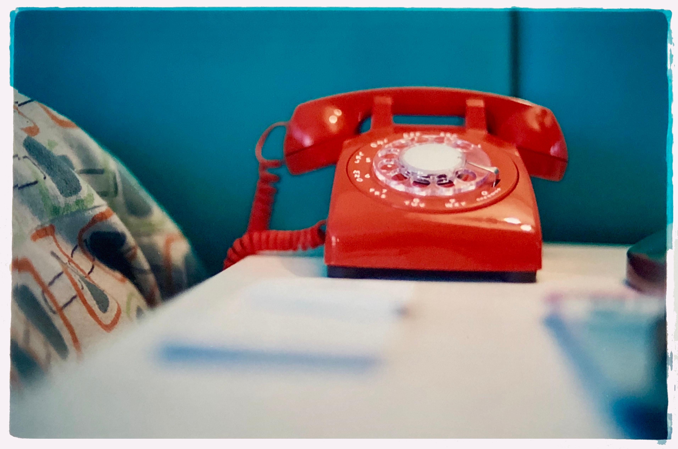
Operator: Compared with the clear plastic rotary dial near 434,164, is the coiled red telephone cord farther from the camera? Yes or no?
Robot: yes
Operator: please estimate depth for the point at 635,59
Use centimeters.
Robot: 60.9 cm
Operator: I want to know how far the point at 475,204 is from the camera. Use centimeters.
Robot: 49.7 cm
